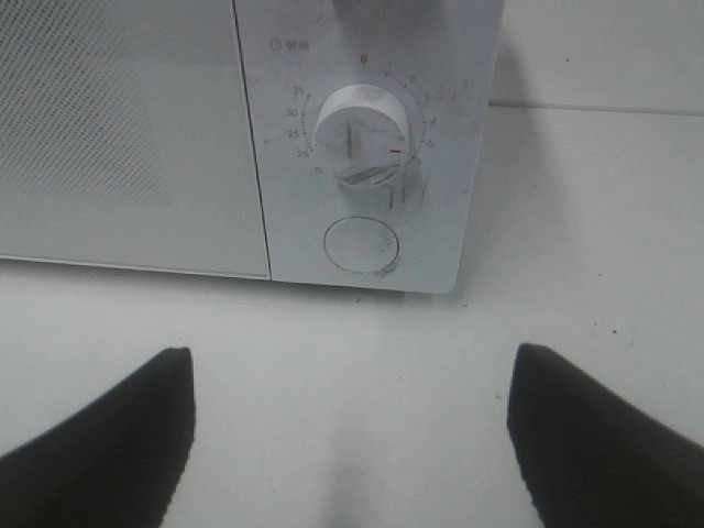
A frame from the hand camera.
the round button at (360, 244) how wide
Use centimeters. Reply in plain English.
The width of the round button at (360, 244) is 3.5 centimeters.

